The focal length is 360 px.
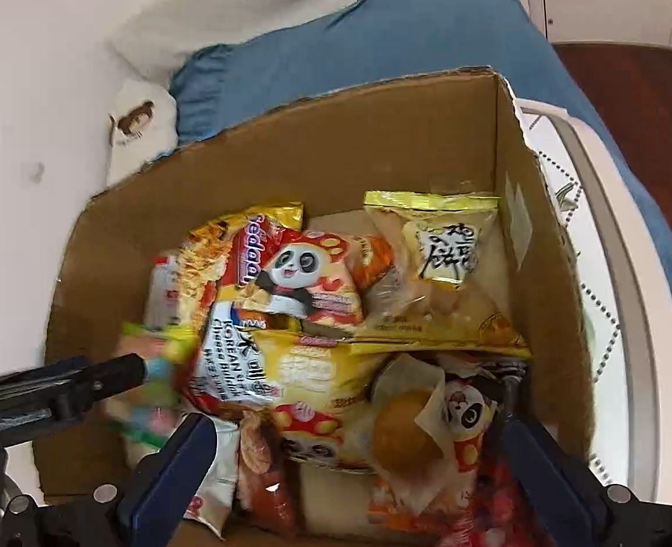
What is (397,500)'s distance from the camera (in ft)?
0.521

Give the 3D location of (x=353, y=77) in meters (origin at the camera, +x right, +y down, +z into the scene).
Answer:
(0.037, -0.516, 0.837)

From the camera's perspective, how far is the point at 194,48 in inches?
46.59

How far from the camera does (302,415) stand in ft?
0.572

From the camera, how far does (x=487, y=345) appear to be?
15.4cm

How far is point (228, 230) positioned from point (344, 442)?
0.562 feet

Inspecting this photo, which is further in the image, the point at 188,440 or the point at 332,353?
the point at 332,353

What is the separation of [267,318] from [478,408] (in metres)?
0.128

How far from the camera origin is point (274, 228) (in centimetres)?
25.4

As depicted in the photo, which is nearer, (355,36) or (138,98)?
(355,36)

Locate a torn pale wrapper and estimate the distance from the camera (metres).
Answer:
(403, 433), 0.151 metres

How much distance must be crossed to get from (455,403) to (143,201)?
25.9cm

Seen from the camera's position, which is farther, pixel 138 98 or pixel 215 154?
pixel 138 98

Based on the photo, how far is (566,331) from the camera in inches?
4.16

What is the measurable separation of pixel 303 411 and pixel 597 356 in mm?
165

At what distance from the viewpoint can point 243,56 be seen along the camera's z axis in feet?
3.688

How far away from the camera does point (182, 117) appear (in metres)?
1.136

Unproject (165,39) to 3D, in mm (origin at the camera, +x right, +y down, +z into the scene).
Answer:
(-714, -991, 1121)
